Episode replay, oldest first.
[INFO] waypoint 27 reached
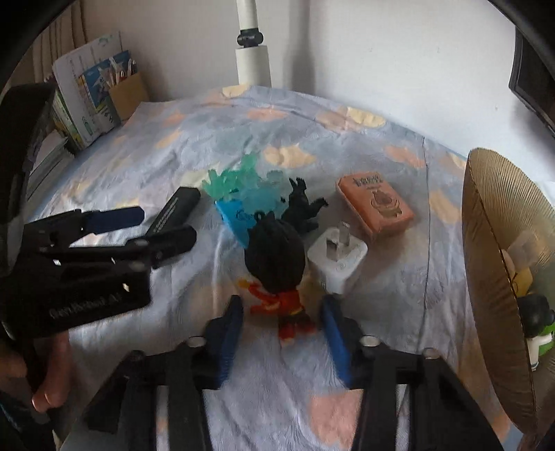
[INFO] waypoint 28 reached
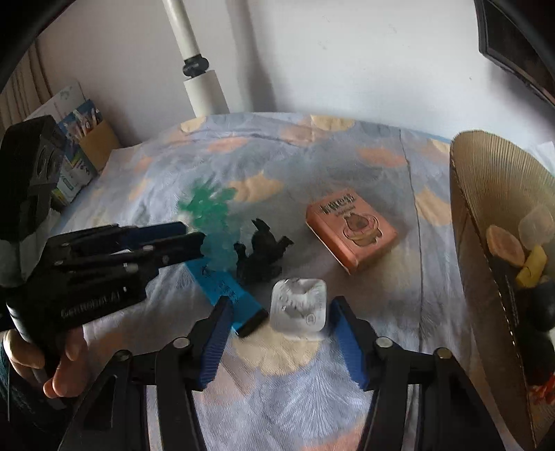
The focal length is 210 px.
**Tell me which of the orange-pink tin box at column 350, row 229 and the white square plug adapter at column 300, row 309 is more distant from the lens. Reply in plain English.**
It's the orange-pink tin box.

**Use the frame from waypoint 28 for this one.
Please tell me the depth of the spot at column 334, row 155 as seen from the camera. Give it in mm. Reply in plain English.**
215 mm from the camera.

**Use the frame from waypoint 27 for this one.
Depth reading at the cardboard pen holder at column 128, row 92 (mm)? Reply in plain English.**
I'd estimate 321 mm.

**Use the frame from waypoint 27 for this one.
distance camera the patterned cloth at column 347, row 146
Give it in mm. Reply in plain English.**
224 mm from the camera.

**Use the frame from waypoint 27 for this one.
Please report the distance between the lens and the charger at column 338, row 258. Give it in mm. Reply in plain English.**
110 mm or so.

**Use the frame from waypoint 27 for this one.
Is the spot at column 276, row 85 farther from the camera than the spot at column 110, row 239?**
yes

